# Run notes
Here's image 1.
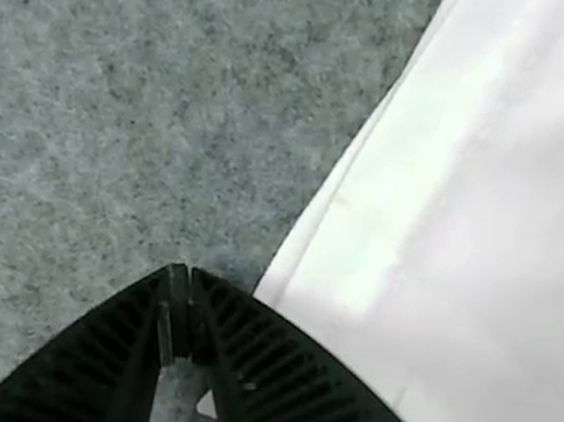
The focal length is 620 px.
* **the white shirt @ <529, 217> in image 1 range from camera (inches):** 5.1
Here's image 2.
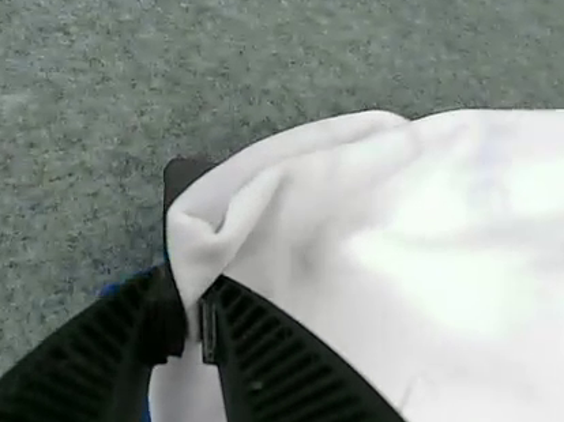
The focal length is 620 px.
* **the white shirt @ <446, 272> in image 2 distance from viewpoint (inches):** 8.2
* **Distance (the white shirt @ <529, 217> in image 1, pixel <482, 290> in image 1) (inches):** 0.7
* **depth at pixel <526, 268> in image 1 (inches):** 5.2
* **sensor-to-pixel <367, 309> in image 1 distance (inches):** 5.1
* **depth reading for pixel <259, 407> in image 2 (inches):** 3.6
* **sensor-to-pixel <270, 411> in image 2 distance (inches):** 3.6
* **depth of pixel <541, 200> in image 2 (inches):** 9.0
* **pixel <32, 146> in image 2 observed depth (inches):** 10.5
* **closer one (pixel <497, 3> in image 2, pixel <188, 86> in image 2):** pixel <188, 86> in image 2
